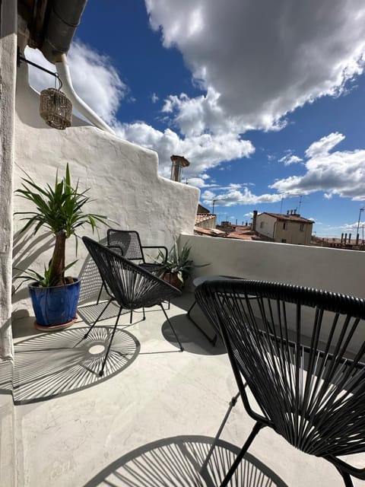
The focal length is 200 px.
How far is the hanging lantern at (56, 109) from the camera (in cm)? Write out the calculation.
Endpoints: (56, 88), (56, 129)
Actual size ≈ 36.6 cm
Size in the image = 129 − 88 = 41 px
Depth = focal length × actual size / size in the image = 200 × 36.6 / 41 = 178.5 cm
